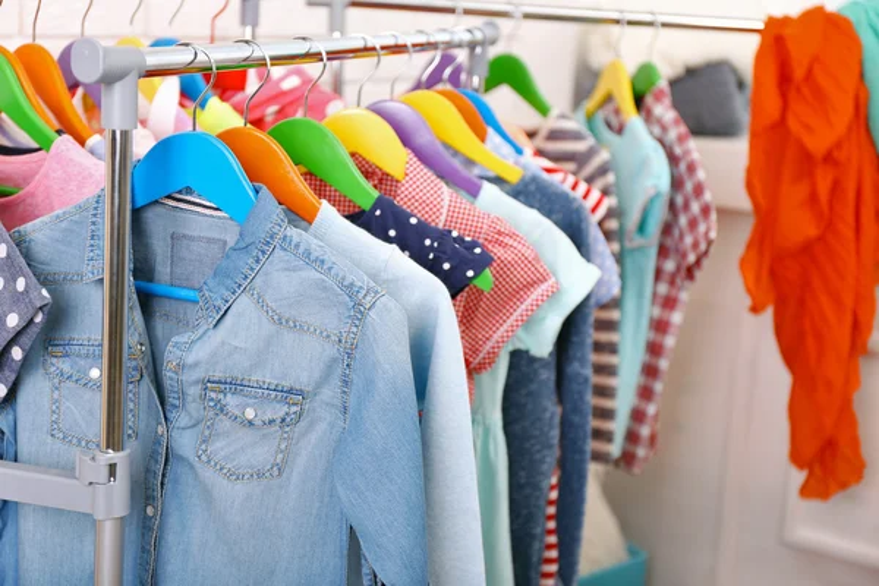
<question>Can you tell me which is farther away, the point at column 800, row 57 or the blue hanger @ column 197, row 175?</question>
<answer>point at column 800, row 57</answer>
<question>Tell me how far into the scene the yellow hanger @ column 369, row 131 sits, measured from the camera. Use meters. Just the number.</question>
<answer>1.76</answer>
<question>Please report the distance between the lens and the orange hanger @ column 270, row 161. Use meters. Just the number.</question>
<answer>1.60</answer>
<question>How much distance separates the camera from the point at column 440, row 183 (meters)? Just the number.</question>
<answer>1.79</answer>
<question>Which is closest to the camera between the point at column 57, row 323 and the point at column 780, row 265?</question>
<answer>point at column 57, row 323</answer>
